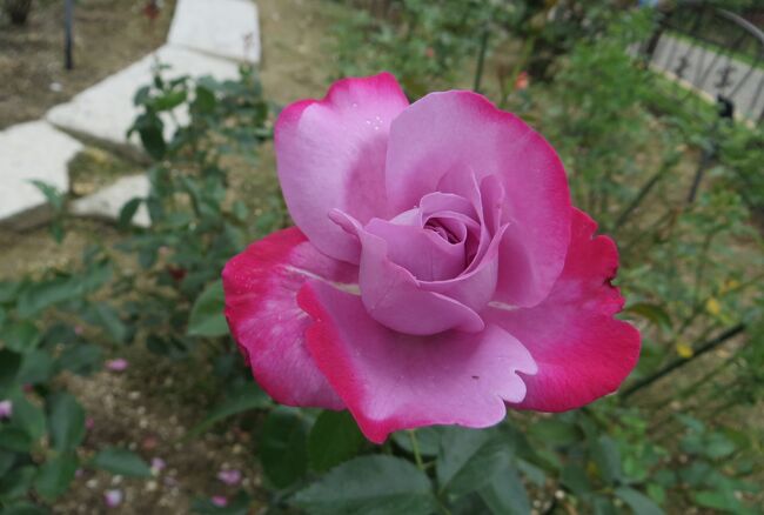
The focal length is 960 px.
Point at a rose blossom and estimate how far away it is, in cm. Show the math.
Position in the image: (424, 267)
Edges: (287, 204), (636, 352)
Size in the image = √((636 − 287)² + (352 − 204)²) = 379 px
True size ≈ 10.4 cm
Depth = focal length × true size ÷ size in the image = 960 × 10.4 ÷ 379 = 26.3 cm
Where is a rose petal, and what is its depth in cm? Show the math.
Position in the image: (411, 368)
Edges: (308, 340), (522, 396)
Size in the image = √((522 − 308)² + (396 − 340)²) = 221 px
True size ≈ 5.9 cm
Depth = focal length × true size ÷ size in the image = 960 × 5.9 ÷ 221 = 25.6 cm
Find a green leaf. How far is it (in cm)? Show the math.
Position in the image: (233, 407)
Edges: (186, 435), (262, 390)
Size in the image = √((262 − 186)² + (435 − 390)²) = 88 px
True size ≈ 3.5 cm
Depth = focal length × true size ÷ size in the image = 960 × 3.5 ÷ 88 = 38.2 cm
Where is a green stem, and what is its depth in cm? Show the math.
Position in the image: (683, 361)
Edges: (621, 396), (744, 325)
Size in the image = √((744 − 621)² + (396 − 325)²) = 142 px
True size ≈ 7.9 cm
Depth = focal length × true size ÷ size in the image = 960 × 7.9 ÷ 142 = 53.4 cm
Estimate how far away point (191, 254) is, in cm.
52.2
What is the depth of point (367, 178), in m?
0.276
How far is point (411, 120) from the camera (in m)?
0.262
